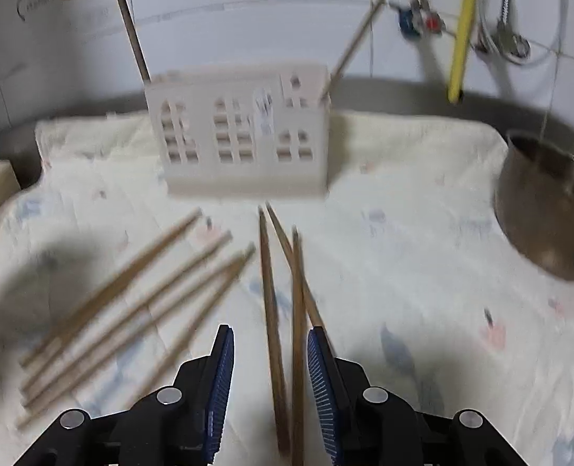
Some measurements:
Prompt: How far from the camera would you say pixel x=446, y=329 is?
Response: about 0.213 metres

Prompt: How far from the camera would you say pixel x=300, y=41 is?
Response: about 0.386 metres

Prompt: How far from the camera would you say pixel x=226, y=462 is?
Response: about 0.146 metres

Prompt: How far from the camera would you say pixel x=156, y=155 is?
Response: about 0.436 metres

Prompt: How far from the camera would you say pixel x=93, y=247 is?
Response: about 0.303 metres

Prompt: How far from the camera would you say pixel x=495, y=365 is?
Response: about 0.183 metres

